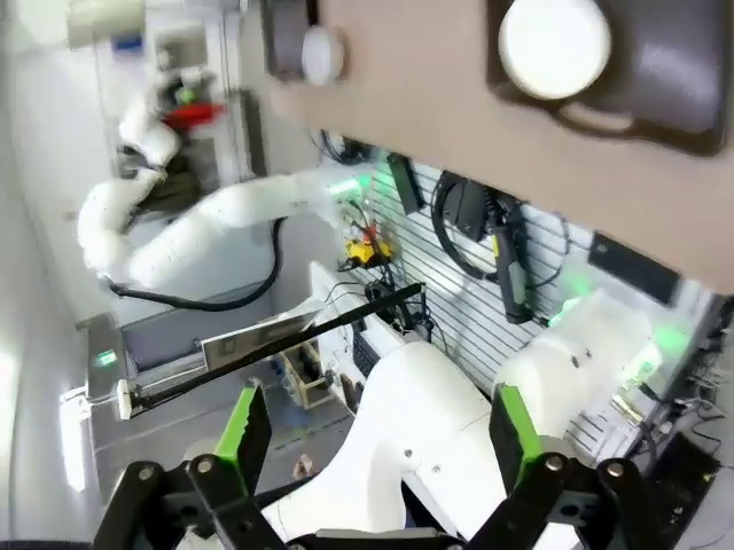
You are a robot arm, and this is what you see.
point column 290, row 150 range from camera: 316 cm
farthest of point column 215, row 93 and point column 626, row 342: point column 215, row 93
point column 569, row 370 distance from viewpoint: 44 cm
